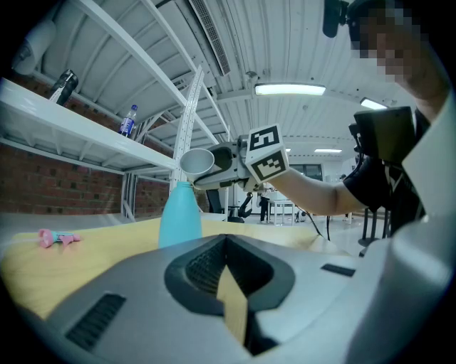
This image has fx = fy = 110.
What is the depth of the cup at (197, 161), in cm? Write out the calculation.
Real size ~ 7.3 cm
Edges: (184, 172), (210, 152)
Apparent size = sqrt((210 - 184)**2 + (172 - 152)**2) = 33 px
Depth = focal length * real size / apparent size = 110 * 7.3 / 33 = 24.3 cm
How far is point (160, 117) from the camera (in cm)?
106.4
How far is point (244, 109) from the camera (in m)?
2.222
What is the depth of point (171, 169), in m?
0.505
